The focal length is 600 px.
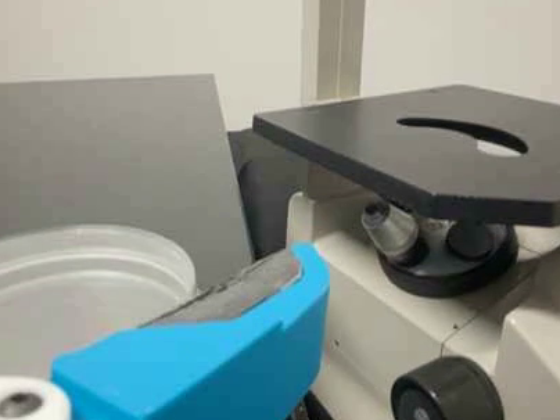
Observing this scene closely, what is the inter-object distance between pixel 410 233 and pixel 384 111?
0.090 metres

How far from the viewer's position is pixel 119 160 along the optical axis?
371 mm

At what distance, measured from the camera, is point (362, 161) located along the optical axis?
11.38 inches

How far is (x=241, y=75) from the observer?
95.2cm

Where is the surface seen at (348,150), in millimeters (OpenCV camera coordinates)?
(35, -30, 307)

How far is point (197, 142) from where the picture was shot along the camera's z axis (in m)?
0.408

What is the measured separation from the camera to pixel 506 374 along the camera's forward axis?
0.920 feet

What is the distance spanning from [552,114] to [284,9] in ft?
2.031

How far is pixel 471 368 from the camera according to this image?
29.2 centimetres

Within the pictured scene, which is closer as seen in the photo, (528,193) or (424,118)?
(528,193)

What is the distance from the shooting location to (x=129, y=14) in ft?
2.963

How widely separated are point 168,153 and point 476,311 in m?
0.204

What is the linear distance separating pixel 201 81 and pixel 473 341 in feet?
1.322

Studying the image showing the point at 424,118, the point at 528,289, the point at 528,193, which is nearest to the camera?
the point at 528,193

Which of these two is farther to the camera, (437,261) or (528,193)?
(437,261)

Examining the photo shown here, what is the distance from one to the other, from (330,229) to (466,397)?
15.5cm

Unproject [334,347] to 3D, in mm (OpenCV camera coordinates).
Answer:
(35, 89, 400)

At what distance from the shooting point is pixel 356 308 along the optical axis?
371 millimetres

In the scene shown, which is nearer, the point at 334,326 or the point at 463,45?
the point at 334,326

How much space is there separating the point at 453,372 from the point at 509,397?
24 mm

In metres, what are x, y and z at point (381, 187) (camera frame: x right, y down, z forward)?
(0.046, -0.010, 0.278)

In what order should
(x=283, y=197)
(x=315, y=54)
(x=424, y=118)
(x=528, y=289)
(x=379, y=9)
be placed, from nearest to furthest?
(x=528, y=289), (x=424, y=118), (x=315, y=54), (x=283, y=197), (x=379, y=9)

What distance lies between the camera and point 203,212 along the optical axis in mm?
295
